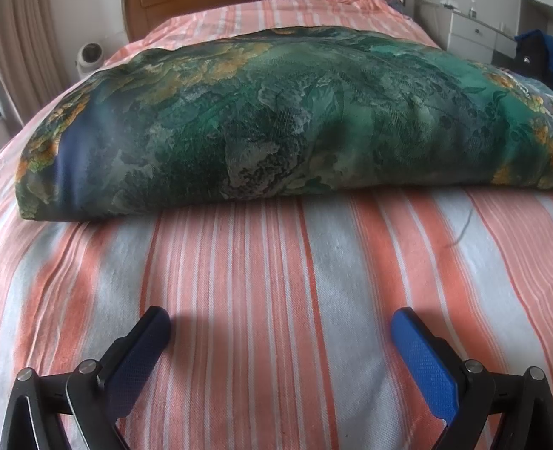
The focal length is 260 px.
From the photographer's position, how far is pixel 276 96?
100 mm

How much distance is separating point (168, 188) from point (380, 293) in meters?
0.103

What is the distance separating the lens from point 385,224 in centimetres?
12.0

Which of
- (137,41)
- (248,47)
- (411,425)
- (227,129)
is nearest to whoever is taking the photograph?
(411,425)

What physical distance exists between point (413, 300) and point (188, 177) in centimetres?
10.9

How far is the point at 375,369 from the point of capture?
0.081m

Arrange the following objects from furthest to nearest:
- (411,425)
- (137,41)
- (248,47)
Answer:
(137,41), (248,47), (411,425)

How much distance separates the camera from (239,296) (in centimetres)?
10.4

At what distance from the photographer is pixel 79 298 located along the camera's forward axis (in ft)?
0.342

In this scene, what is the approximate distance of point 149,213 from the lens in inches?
5.27

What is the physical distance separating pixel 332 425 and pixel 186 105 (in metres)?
0.137

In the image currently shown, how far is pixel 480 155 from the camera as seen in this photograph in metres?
0.106

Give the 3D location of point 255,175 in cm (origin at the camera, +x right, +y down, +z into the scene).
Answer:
(-0.9, -2.1, 11.0)

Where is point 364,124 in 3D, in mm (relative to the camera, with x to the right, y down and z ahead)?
(37, -42, 100)

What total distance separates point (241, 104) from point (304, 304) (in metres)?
0.085

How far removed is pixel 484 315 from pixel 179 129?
0.157m

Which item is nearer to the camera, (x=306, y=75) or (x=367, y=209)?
(x=306, y=75)

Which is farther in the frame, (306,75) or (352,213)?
(352,213)

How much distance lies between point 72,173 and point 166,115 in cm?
6.1

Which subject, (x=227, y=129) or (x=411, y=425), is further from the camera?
(x=227, y=129)

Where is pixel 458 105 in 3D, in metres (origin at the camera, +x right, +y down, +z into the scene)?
(0.090, -0.061, 0.098)

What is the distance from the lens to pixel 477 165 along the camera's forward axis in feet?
0.360

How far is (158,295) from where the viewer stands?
10.6 cm
